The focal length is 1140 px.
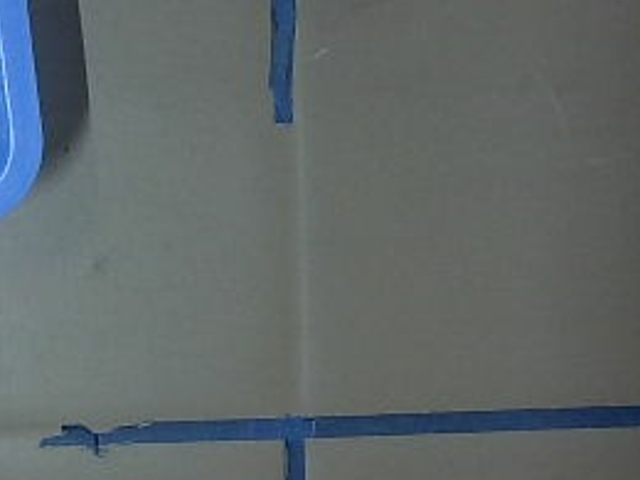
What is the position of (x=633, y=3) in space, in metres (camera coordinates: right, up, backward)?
(0.128, 0.097, -0.471)

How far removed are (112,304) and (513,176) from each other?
0.18 metres

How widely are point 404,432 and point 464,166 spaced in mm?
123

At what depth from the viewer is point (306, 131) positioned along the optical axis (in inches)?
18.79

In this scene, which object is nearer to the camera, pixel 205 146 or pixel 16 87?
pixel 16 87

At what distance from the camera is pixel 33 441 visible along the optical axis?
51.1 centimetres

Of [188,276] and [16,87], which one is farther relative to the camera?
[188,276]

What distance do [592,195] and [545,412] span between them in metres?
0.10

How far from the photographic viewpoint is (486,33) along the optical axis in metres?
0.47

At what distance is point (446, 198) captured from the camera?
49.0cm

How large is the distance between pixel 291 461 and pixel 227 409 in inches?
1.49

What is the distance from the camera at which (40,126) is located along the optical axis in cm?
43.8

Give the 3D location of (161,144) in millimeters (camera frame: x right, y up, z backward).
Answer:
(-66, 40, -475)

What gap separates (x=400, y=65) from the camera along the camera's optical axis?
1.548 ft

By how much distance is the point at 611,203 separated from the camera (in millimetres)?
495

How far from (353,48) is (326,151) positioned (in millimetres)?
45

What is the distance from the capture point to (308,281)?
1.630ft

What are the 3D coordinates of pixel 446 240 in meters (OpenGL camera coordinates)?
(0.054, 0.000, -0.495)

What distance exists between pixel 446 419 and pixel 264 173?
13.8 cm

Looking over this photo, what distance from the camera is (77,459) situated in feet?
1.69
